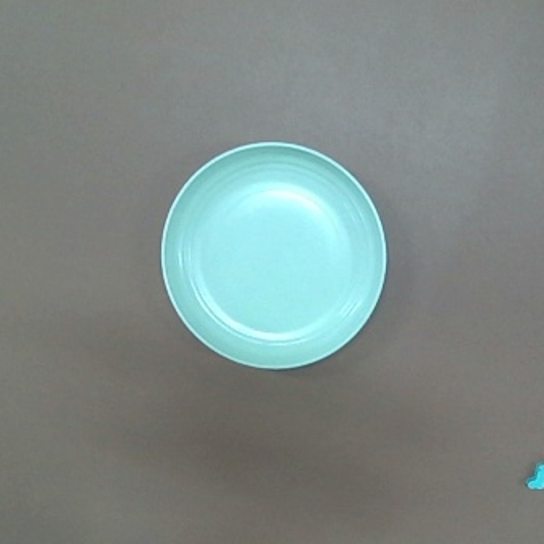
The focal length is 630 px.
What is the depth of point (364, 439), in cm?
60.7
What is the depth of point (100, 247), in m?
0.579
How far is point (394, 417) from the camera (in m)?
0.601
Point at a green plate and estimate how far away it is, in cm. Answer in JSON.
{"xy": [272, 236], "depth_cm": 56.3}
